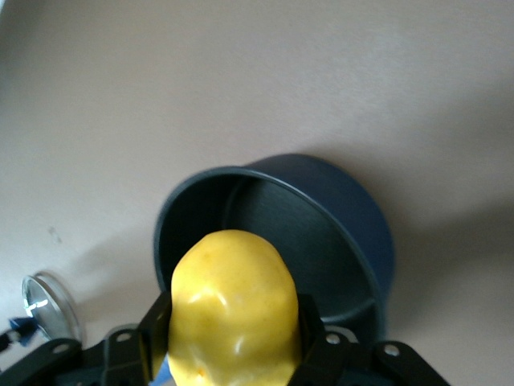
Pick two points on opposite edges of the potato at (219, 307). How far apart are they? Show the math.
Real size: about 5.3 cm
Endpoints: (172, 307), (298, 307)
Size in the image = 298 - 172 = 126 px
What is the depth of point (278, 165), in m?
0.210
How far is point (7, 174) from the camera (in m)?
0.554
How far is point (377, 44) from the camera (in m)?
0.199
